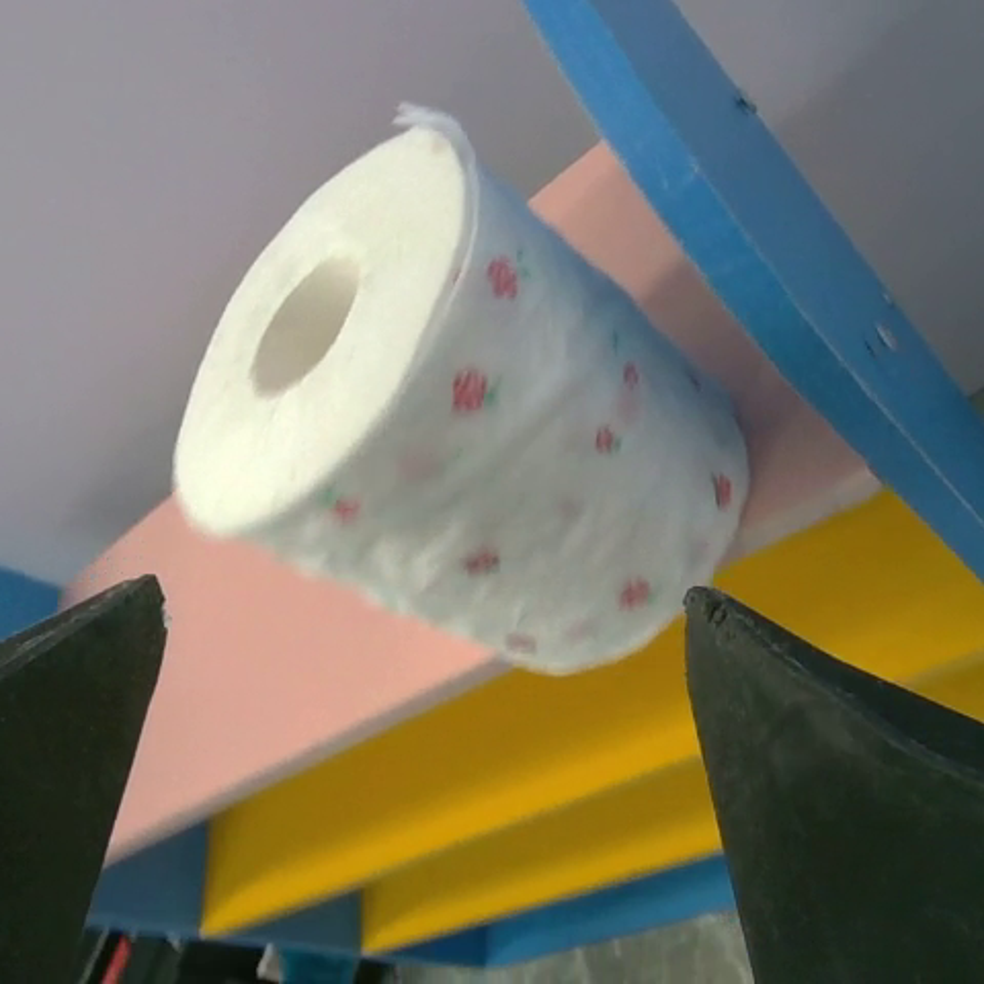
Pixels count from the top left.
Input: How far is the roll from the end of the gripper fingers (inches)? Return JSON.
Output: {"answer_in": 1.9}
